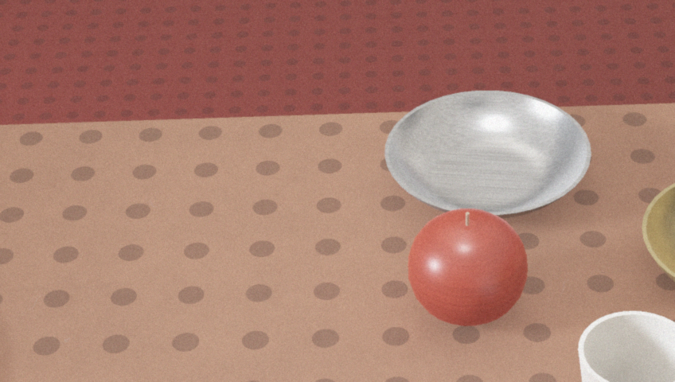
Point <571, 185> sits 126 centimeters from the camera.
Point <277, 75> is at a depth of 260 centimeters.
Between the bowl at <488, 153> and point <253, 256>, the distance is 21 centimeters.
